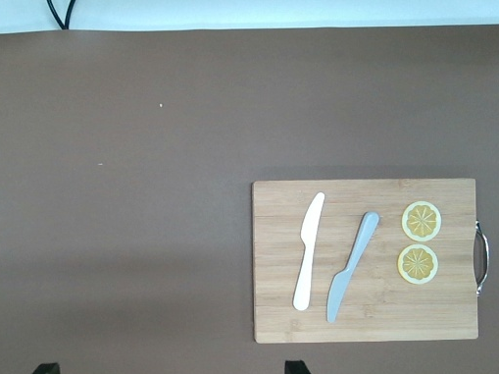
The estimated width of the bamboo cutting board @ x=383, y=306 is 323 millimetres.
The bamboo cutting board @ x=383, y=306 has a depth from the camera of 555 millimetres.
